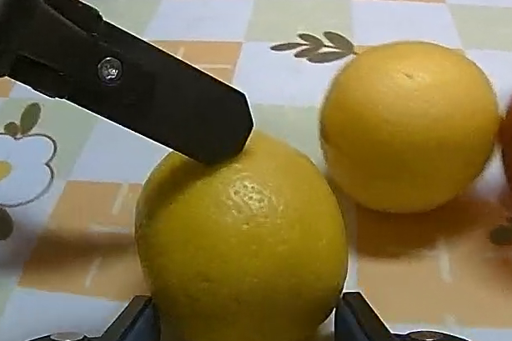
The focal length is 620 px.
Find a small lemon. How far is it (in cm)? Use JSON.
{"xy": [241, 243], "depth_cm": 13.2}
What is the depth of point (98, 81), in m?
0.11
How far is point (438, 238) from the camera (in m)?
0.20
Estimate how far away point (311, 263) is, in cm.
13.3
